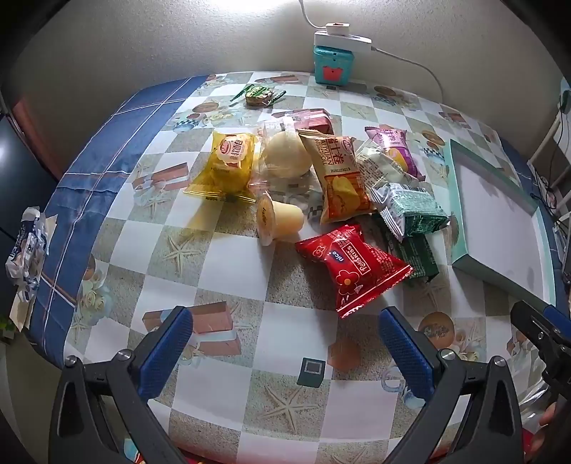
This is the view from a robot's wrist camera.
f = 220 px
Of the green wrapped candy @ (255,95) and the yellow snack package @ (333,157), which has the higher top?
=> the yellow snack package
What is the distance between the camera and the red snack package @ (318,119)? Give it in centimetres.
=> ~26.2 centimetres
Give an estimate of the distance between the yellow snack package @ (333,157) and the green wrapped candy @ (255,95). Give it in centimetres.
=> ~22.5 centimetres
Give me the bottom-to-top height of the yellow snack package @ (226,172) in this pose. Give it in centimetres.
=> ~4.5 centimetres
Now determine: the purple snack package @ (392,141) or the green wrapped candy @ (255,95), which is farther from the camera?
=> the green wrapped candy
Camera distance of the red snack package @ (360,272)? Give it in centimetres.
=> ~15.7 centimetres
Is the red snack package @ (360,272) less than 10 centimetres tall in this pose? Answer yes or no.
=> yes
